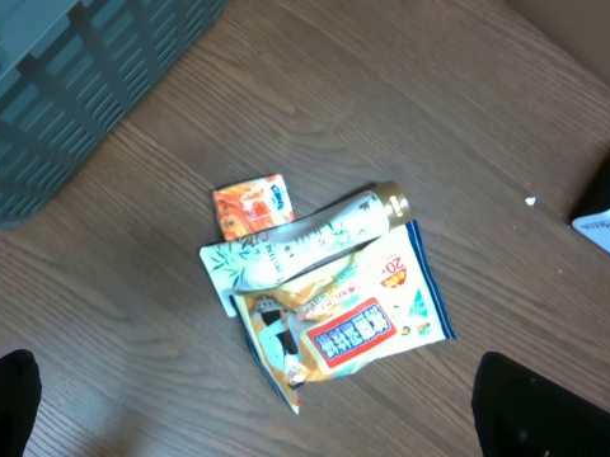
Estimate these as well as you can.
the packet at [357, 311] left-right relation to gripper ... right
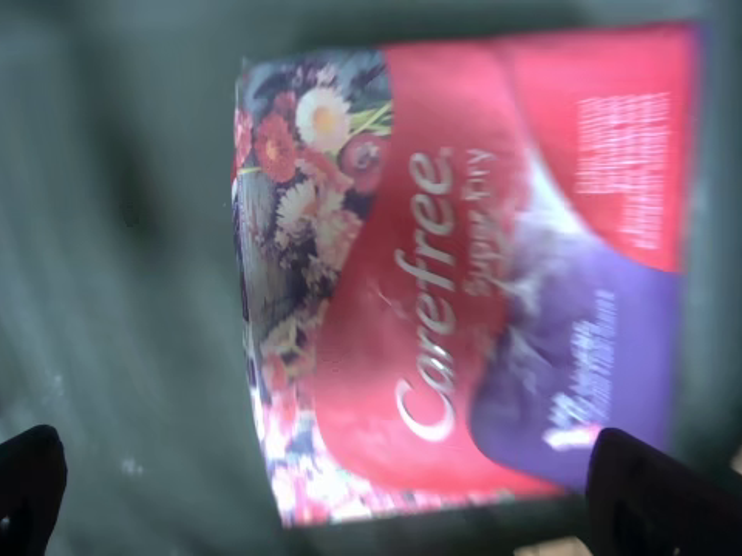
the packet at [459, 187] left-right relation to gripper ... right
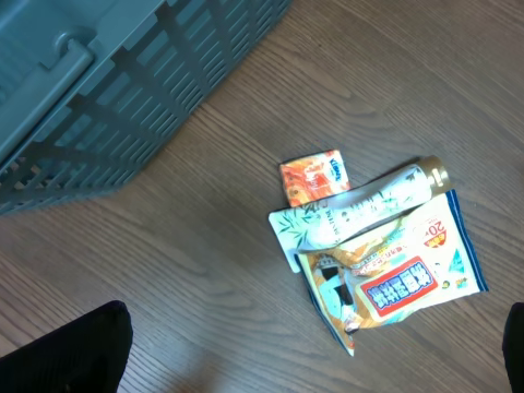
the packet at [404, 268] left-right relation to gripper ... right
